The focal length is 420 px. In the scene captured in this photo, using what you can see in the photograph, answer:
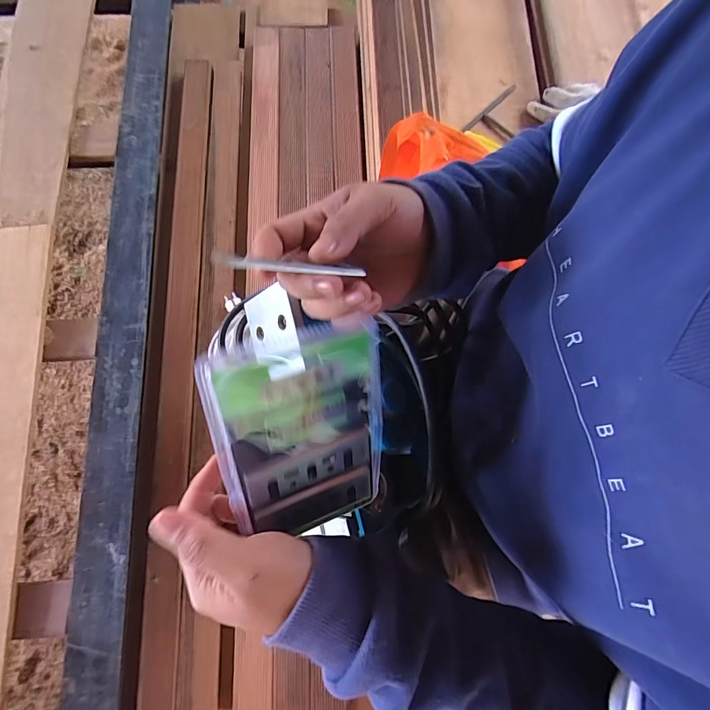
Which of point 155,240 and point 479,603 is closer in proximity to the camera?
point 479,603

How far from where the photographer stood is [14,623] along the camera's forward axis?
2.436 feet

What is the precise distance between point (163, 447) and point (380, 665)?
78.6cm

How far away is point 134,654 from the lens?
754 millimetres

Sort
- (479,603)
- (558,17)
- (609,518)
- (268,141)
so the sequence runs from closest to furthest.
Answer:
(609,518)
(479,603)
(558,17)
(268,141)

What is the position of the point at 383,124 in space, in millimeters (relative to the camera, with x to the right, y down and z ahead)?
(71, -577, 1059)

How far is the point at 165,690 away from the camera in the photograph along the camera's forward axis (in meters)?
0.77

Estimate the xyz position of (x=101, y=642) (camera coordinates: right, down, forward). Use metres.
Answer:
(-0.449, 0.509, 0.749)

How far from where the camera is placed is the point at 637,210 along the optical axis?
0.23m

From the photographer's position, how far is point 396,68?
99.1 centimetres

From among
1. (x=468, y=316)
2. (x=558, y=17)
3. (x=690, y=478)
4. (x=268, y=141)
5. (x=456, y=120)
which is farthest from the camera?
(x=268, y=141)

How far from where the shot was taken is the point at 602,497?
0.24 m

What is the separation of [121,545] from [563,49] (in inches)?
50.38

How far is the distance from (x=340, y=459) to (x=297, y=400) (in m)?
0.06

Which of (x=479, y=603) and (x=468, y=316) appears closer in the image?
(x=479, y=603)

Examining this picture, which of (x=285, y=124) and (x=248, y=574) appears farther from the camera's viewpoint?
(x=285, y=124)

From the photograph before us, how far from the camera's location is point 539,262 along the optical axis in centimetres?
31.0

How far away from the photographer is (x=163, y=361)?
90.2 centimetres

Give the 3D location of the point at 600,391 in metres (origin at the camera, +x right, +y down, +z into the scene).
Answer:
(0.142, 0.021, 0.244)

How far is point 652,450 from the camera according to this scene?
0.21 meters

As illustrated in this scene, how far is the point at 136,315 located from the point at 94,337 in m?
0.09

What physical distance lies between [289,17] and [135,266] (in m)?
1.09

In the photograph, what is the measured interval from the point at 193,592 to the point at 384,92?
3.581 ft
